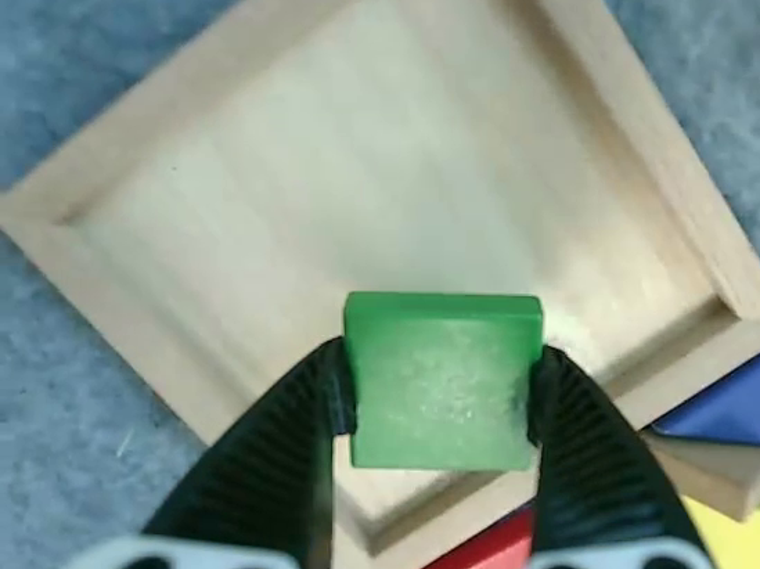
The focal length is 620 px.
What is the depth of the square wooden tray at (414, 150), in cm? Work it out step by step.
Physical size ≈ 12.0 cm
Opposite edges: (154, 387), (647, 74)
Size in the image = √((647 - 154)² + (387 - 74)²) = 584 px
Distance = focal length × physical size / size in the image = 620 × 12.0 / 584 = 12.7 cm
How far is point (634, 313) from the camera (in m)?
0.142
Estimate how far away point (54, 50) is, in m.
0.123
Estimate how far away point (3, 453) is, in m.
0.144
